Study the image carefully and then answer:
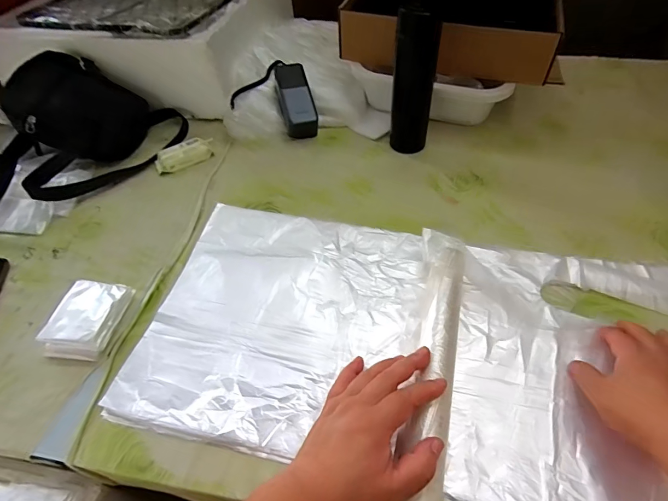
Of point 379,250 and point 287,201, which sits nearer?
point 379,250

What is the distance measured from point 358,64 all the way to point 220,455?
0.628 metres

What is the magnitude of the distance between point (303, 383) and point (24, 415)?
0.313m

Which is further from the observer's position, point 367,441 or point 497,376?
point 497,376

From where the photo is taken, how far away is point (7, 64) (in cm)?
72.1

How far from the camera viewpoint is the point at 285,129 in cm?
70.8

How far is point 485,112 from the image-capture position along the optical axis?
2.199ft

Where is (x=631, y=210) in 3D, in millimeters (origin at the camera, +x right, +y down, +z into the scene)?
(428, -57, 536)

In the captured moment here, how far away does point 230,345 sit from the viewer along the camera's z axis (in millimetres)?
460

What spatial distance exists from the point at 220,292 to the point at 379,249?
21.8 centimetres

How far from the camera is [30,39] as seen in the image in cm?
67.2

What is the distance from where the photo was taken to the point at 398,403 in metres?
0.340

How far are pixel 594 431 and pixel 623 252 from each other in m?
0.250

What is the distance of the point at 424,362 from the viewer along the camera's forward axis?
1.251ft

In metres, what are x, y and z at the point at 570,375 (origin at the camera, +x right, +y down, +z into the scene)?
(0.249, 0.131, 0.395)

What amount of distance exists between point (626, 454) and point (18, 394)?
0.641 meters

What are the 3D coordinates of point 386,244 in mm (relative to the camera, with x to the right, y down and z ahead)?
(73, -8, 531)

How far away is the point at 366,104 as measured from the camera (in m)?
0.748

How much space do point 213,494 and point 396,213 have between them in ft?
1.350

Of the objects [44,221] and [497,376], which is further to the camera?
[44,221]

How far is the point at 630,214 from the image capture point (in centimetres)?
53.2

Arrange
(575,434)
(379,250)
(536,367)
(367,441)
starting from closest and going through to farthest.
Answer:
1. (367,441)
2. (575,434)
3. (536,367)
4. (379,250)

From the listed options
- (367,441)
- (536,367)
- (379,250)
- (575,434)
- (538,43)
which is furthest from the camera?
(538,43)
